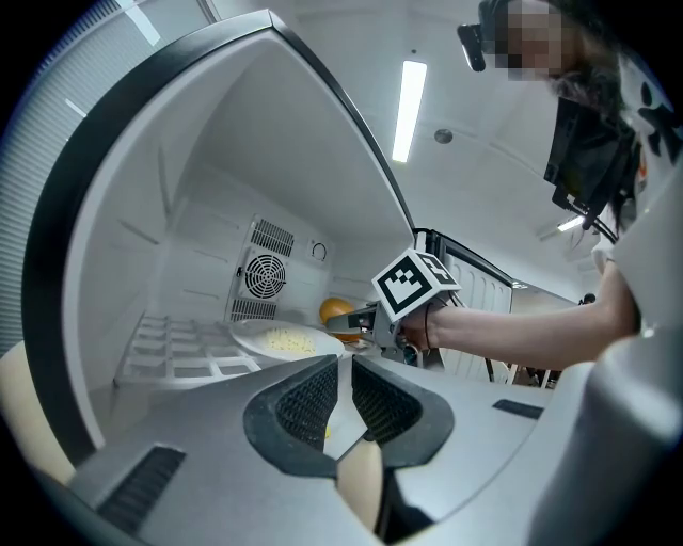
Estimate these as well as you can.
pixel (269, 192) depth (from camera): 24 cm.
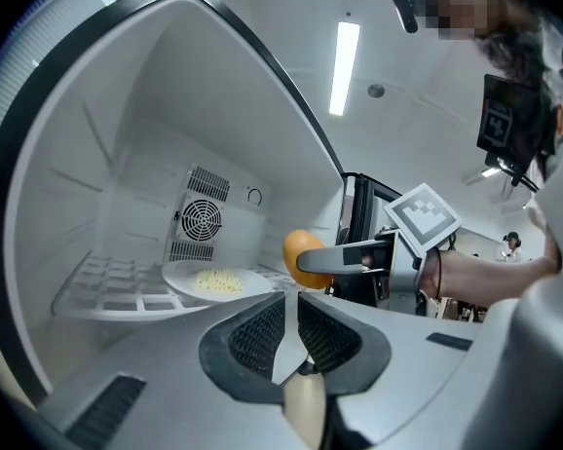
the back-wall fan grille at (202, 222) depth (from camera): 27 cm.
